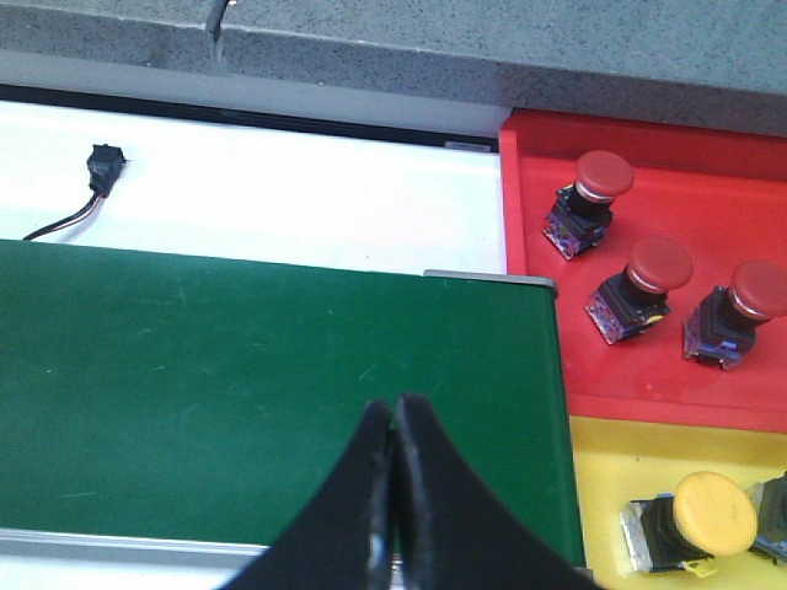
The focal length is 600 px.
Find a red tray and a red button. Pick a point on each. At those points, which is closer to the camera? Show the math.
Red tray: pixel (708, 189), depth ≈ 49.9 cm
Red button: pixel (659, 263), depth ≈ 35.6 cm
Compare the depths: 35.6 < 49.9
Answer: red button
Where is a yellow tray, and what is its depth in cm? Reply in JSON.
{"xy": [627, 461], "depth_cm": 36.8}
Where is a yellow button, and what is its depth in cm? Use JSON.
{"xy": [715, 513], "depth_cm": 28.0}
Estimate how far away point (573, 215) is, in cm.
42.1
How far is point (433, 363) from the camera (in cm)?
32.0
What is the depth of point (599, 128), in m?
0.470
